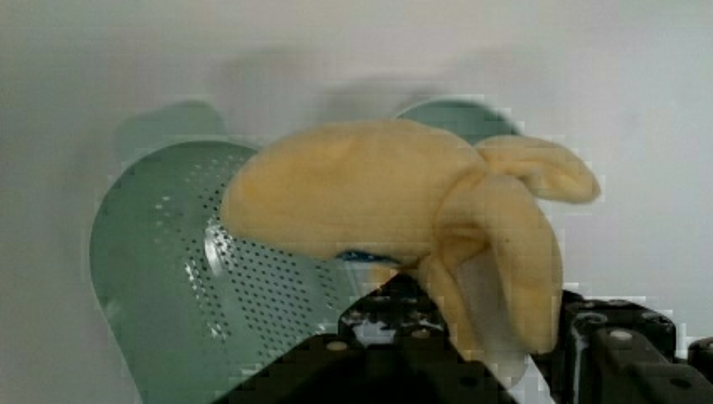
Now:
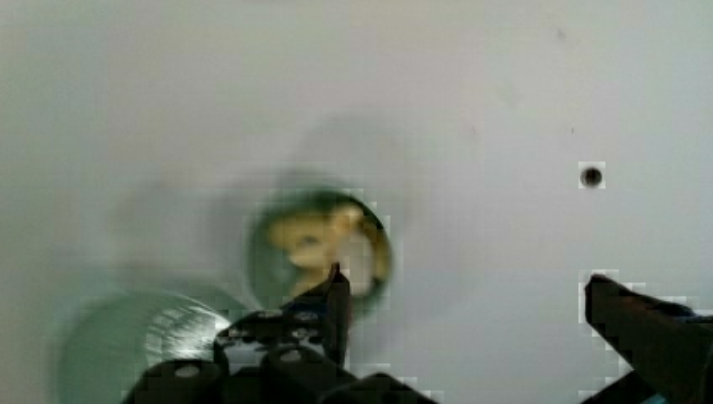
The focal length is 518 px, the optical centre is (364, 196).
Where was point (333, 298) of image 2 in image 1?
on the gripper
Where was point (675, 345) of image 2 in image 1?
on the gripper
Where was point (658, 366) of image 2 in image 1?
on the gripper
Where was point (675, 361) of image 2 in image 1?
on the gripper
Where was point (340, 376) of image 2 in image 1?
on the gripper
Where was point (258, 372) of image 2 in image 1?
on the gripper
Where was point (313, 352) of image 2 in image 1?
on the gripper
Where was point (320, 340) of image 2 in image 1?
on the gripper
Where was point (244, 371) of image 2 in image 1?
on the gripper
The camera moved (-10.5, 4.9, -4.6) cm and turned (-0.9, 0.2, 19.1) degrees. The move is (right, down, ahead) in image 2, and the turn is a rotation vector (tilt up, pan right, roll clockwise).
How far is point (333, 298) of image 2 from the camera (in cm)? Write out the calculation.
Match in image 1: it moves with the camera, so can't triangulate
Depth by eye ≈ 13.7 cm
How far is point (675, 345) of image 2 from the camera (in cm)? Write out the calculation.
Match in image 1: it moves with the camera, so can't triangulate
Depth by eye ≈ 13.1 cm
